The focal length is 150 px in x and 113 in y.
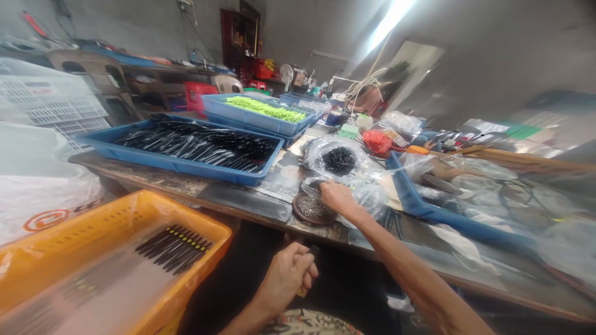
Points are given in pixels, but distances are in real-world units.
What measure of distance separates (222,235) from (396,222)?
0.486m

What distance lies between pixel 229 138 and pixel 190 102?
7.641 feet

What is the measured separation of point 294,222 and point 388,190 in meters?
0.362

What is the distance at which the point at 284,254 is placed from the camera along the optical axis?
22.8 cm

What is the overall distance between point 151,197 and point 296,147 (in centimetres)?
57.0

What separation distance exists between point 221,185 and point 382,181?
51.3 centimetres

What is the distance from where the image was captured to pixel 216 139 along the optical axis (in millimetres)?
462

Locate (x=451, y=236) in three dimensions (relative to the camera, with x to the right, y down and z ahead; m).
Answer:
(0.412, 0.239, 0.382)

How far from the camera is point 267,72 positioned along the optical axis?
11.958 feet

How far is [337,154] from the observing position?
548mm

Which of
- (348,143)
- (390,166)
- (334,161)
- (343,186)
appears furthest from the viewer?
(390,166)

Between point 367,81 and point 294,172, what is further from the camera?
point 367,81

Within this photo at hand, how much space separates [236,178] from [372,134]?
0.923 metres

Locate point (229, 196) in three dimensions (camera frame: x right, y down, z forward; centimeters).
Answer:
(-14.9, 8.7, 34.2)

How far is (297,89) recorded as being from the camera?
3941 mm

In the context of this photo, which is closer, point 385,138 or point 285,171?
point 285,171

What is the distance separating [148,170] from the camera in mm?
374

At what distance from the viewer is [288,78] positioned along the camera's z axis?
10.537 ft

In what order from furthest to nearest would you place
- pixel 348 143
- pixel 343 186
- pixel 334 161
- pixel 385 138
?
pixel 385 138 → pixel 334 161 → pixel 348 143 → pixel 343 186

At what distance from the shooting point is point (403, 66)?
4.368 meters

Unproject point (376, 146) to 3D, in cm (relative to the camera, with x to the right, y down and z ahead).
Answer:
(51.8, -17.8, 92.6)

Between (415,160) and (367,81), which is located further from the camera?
(367,81)

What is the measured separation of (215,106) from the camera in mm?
578
